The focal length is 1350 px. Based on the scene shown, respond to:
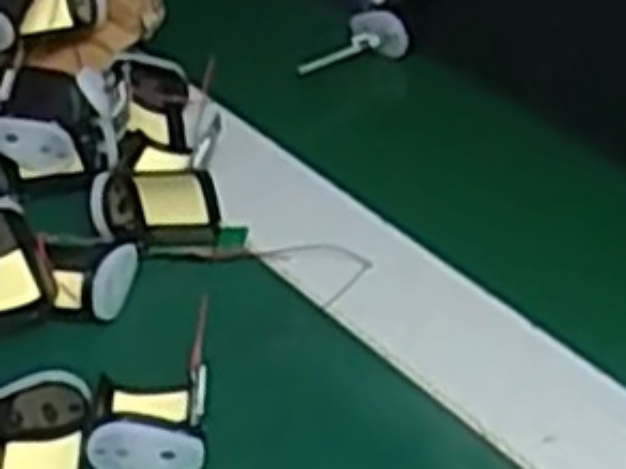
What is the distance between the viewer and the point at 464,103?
1.945 ft

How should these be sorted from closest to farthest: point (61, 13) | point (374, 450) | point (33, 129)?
point (374, 450) < point (33, 129) < point (61, 13)

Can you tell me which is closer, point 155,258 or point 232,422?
point 232,422

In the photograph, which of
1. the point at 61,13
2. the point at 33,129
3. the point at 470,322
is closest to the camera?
the point at 470,322

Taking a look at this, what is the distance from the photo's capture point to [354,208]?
0.517 m

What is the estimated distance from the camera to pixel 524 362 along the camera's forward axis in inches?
17.72

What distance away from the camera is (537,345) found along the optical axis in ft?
1.499

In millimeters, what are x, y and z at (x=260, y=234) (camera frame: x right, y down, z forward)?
(-19, 0, 501)

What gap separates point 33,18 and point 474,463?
0.278m

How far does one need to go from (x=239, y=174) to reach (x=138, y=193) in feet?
0.162

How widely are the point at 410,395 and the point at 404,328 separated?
0.093ft

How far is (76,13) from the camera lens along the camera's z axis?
1.911ft

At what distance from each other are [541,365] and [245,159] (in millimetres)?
157

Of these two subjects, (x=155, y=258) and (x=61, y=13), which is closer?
(x=155, y=258)

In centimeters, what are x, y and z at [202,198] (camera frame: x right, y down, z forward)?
(-4.1, -1.3, 49.9)

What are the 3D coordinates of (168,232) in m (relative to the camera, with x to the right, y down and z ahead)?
(-0.054, -0.001, 0.506)

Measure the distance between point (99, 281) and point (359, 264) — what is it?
93mm

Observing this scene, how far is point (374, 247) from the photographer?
0.498m

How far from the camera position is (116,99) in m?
0.549

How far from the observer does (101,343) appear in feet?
1.540

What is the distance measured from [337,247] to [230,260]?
40mm

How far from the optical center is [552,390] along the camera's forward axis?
0.438 m

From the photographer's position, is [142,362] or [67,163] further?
[67,163]
